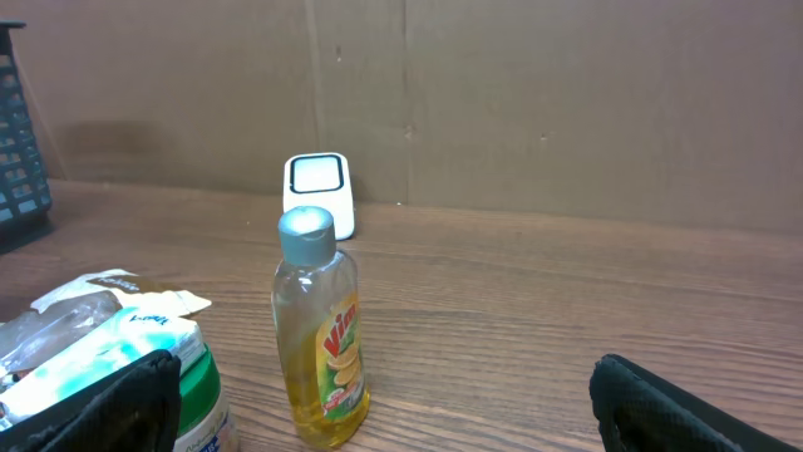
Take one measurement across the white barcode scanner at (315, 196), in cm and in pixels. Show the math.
Real span ≈ 8.9 cm
Edges: (284, 196), (351, 196)
Span in the image = 351 - 284 = 67 px
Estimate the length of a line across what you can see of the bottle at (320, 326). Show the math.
Real span ≈ 5.0 cm
Edges: (276, 331), (358, 323)
Span in the image = √((358 - 276)² + (331 - 323)²) = 82 px
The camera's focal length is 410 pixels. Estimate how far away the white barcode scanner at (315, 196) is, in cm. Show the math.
Distance = focal length × real span / span in the image = 410 × 8.9 / 67 = 54.5 cm
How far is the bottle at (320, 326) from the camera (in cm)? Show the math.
Distance = focal length × real span / span in the image = 410 × 5.0 / 82 = 25.0 cm
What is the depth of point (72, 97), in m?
0.751
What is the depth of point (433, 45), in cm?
54.8
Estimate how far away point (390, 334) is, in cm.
38.0
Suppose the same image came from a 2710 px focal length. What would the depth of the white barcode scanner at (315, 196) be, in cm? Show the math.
Distance = focal length × real span / span in the image = 2710 × 8.9 / 67 = 360.0 cm
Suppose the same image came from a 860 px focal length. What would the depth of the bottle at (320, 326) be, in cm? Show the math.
Distance = focal length × real span / span in the image = 860 × 5.0 / 82 = 52.4 cm
